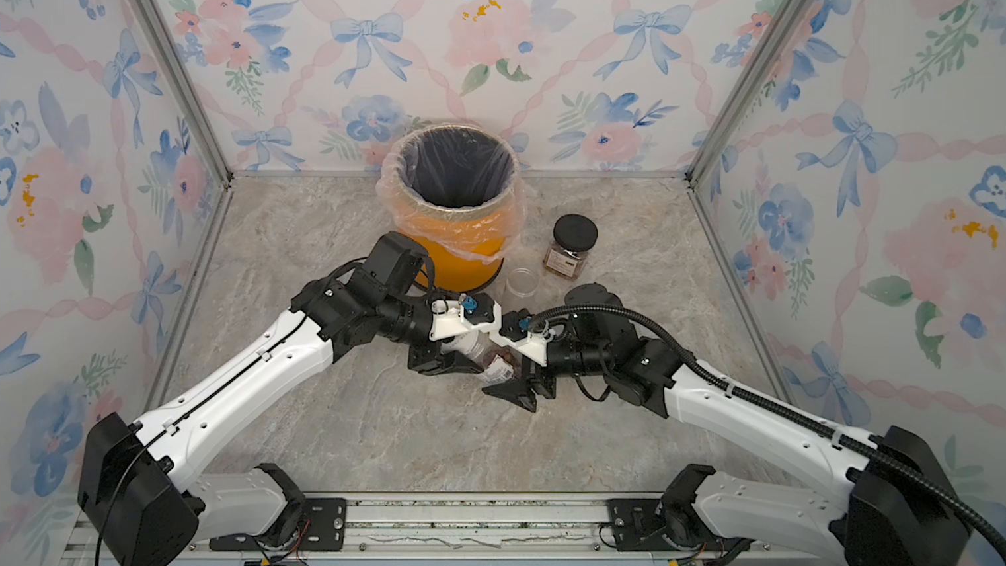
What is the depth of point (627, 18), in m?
0.963
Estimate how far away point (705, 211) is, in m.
1.224
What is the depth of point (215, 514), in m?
0.514
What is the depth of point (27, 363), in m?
0.655
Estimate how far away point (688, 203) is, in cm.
118.7
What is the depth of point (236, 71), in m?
1.048
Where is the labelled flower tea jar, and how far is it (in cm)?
(575, 232), 99.2 cm
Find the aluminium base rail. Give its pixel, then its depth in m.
(580, 543), 0.747 m
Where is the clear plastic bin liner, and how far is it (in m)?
(436, 182), 1.029 m
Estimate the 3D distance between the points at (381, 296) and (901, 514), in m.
0.499
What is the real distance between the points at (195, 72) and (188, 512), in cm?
88.5
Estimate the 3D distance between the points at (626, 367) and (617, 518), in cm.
33.0
